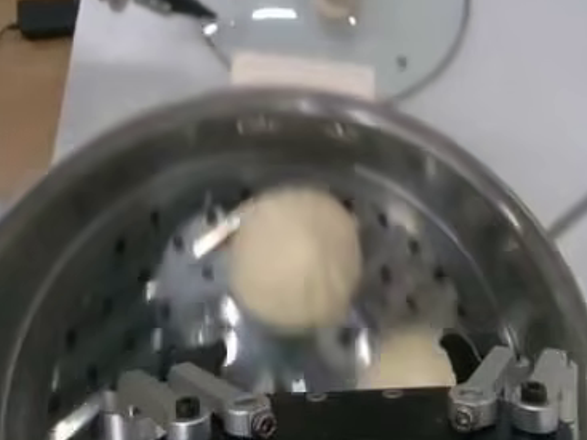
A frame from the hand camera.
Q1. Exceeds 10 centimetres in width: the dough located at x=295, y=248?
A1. No

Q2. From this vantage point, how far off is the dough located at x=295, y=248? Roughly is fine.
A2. ~27 centimetres

